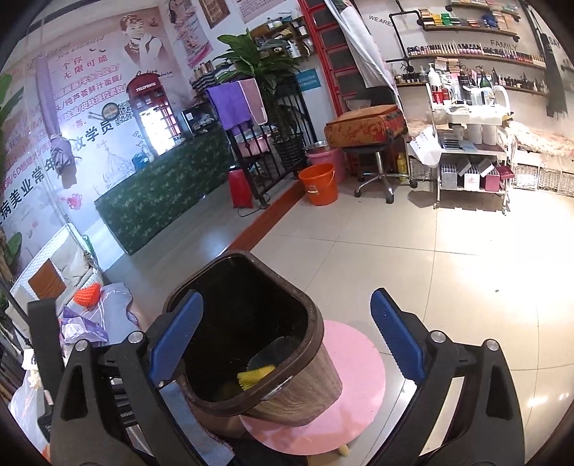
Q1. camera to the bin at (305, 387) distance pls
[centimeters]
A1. Somewhere near 24.8 centimeters.

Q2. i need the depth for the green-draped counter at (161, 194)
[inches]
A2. Roughly 84.5 inches from the viewpoint.

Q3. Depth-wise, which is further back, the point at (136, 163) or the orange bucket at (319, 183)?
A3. The farther one is the point at (136, 163).

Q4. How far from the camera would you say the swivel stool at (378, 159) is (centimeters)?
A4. The camera is 146.3 centimeters from the swivel stool at (378, 159).

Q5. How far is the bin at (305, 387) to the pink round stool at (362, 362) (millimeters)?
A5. They're about 240 millimeters apart.

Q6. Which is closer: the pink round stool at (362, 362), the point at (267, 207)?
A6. The pink round stool at (362, 362) sits closer.

